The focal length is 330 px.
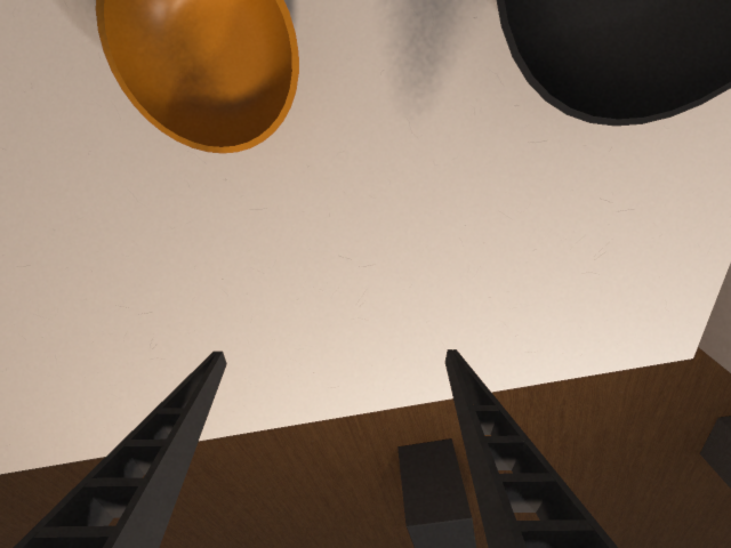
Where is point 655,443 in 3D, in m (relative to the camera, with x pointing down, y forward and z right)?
(0.769, 1.504, 1.313)

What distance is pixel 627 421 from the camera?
141.6 centimetres

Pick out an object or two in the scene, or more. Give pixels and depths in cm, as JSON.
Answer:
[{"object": "bowl", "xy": [203, 66], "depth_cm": 16.3}]

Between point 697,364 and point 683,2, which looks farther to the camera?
point 697,364

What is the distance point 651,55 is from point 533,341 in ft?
0.633

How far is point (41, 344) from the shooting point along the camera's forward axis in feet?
0.850

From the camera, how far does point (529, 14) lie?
14.8 cm

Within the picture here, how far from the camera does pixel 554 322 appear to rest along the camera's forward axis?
0.844ft

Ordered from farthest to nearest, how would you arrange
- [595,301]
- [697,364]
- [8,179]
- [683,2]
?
1. [697,364]
2. [595,301]
3. [8,179]
4. [683,2]

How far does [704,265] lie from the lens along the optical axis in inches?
9.16

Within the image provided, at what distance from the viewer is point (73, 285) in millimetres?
232

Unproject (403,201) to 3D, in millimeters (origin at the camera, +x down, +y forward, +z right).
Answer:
(-45, 204, 24)

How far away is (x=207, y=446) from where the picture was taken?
57.23 inches

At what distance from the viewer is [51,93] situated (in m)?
0.171

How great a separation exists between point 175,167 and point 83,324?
0.154 m

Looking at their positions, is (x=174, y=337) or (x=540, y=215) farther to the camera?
(x=174, y=337)

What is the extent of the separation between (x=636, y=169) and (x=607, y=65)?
68 mm

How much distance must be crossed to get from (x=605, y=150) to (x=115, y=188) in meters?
0.287
